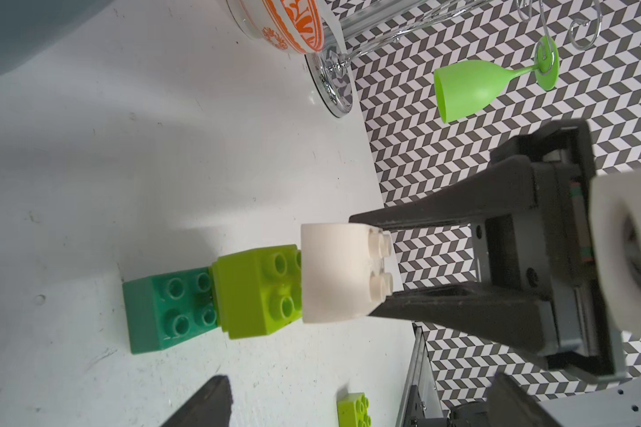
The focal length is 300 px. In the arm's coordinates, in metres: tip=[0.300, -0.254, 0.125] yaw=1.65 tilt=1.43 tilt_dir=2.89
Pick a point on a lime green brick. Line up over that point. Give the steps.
Lime green brick: at (258, 276)
Going straight down, the gripper lands at: (120, 412)
Error right in the picture ≈ 0.000 m
Error up in the picture ≈ 0.047 m
Picture right, in the arm's axes = (cos(yaw), sin(yaw)) = (cos(1.65), sin(1.65)) = (-0.079, 0.997)
Picture up, in the arm's axes = (-sin(yaw), cos(yaw)) = (-0.997, -0.079)
Move = error right × picture right + error up × picture up = 0.000 × (-0.079, 0.997) + 0.047 × (-0.997, -0.079) = (-0.047, -0.004) m
Goal = tip + move = (0.300, -0.254) + (-0.047, -0.004) = (0.253, -0.258) m
Length of the move = √((-0.047)² + (-0.004)²) = 0.047 m
Lined up already (within 0.02 m)? 0.047 ≥ 0.02, so no
